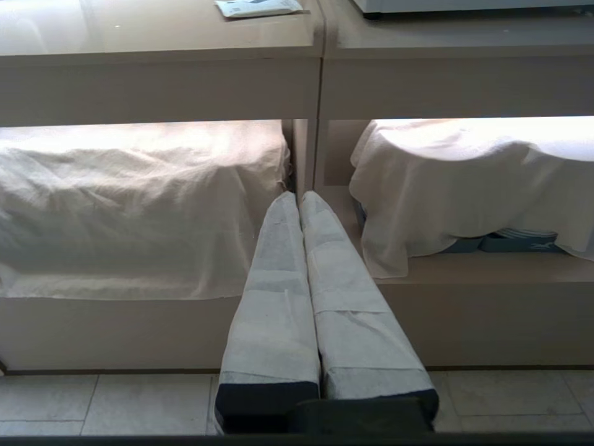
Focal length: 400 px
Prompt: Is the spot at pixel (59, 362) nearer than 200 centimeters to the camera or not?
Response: Yes

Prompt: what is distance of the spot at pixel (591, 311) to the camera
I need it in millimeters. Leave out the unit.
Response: 990

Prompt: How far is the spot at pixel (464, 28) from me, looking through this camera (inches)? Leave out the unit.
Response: 22.6

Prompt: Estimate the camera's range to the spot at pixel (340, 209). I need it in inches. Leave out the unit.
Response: 40.1

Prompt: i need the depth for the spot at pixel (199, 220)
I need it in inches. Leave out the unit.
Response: 32.4

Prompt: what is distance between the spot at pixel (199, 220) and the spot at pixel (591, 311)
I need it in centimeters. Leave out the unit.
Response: 92.8

